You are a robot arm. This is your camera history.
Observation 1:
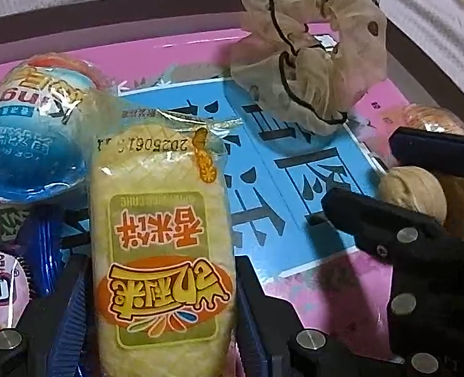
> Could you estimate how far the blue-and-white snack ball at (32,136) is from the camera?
11.1 cm
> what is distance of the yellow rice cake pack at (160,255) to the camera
10.1 cm
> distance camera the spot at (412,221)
12.3 cm
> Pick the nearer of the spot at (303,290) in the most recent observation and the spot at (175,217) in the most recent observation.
The spot at (175,217) in the most recent observation
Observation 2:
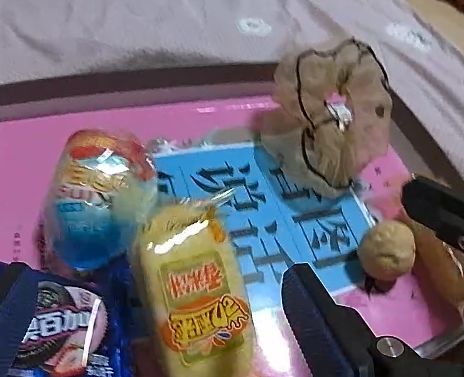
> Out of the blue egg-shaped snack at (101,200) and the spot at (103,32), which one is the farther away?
The spot at (103,32)
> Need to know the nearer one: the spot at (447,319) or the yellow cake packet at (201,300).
The yellow cake packet at (201,300)
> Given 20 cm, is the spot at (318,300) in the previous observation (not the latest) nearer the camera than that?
Yep
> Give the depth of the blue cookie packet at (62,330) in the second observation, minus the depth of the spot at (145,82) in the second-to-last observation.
-6.1 cm
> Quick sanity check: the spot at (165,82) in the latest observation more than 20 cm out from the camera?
Yep
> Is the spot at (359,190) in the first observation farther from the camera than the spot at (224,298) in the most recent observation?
Yep
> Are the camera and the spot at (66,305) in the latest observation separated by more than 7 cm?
Yep
